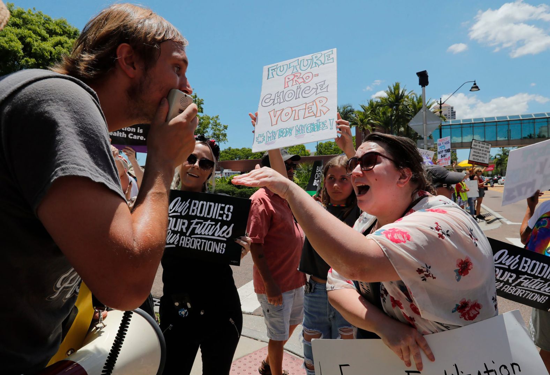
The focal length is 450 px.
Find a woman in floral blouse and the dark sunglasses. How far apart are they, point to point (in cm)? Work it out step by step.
Woman in floral blouse: at (396, 249), depth ≈ 108.6 cm
Dark sunglasses: at (365, 162), depth ≈ 135.5 cm
Difference across the image ≈ 22.8 cm
Depth difference = 135.5 − 108.6 = 26.9 cm
Distance = √(difference across the image² + depth difference²) = √(22.8² + 26.9²) = 35.3 cm
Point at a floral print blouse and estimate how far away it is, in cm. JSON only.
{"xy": [432, 267], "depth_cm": 109.9}
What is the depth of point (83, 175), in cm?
72.1
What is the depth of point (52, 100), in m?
0.746
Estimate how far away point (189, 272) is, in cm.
188.6
